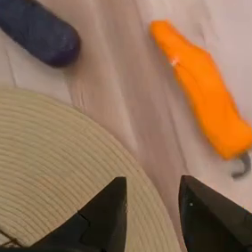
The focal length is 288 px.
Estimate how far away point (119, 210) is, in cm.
7.8
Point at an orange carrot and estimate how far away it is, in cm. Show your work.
Pixel: (205, 91)
Opposite edges: (163, 19), (242, 155)
Apparent size = √((242 − 163)² + (155 − 19)²) = 157 px
True size ≈ 12.3 cm
Distance = focal length × true size / apparent size = 288 × 12.3 / 157 = 22.6 cm
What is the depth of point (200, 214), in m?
0.080
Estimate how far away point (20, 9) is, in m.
0.223
